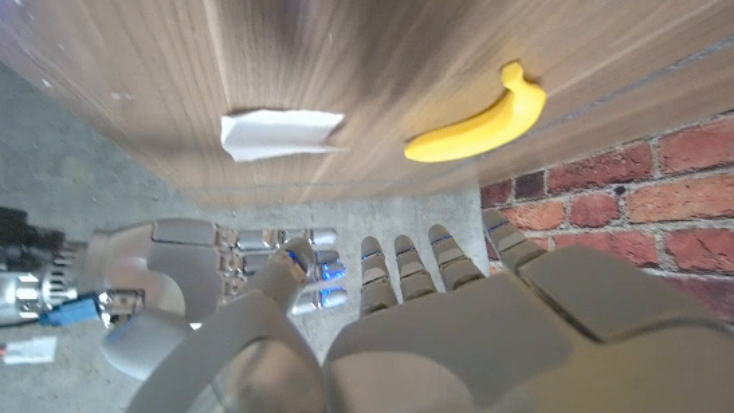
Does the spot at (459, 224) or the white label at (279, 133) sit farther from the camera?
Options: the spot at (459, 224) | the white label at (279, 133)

the spot at (459, 224)

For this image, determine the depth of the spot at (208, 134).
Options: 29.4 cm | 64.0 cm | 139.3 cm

29.4 cm

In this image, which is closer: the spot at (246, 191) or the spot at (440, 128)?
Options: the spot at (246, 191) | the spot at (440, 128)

the spot at (440, 128)

